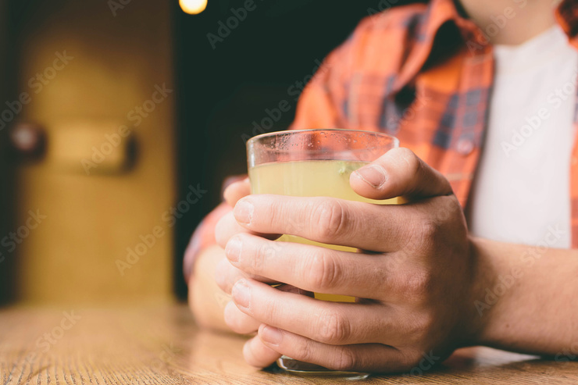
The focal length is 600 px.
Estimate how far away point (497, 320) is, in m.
0.355
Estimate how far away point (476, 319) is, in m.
0.349
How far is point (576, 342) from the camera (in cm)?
35.6
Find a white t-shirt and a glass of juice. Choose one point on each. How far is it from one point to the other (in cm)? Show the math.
White t-shirt: at (528, 145), depth ≈ 59.0 cm
Glass of juice: at (313, 178), depth ≈ 30.4 cm
Gap in the image plane ≈ 21.4 cm
Depth gap = 59.0 - 30.4 = 28.6 cm
Total distance = √(gap in the image plane² + depth gap²) = √(21.4² + 28.6²) = 35.7 cm
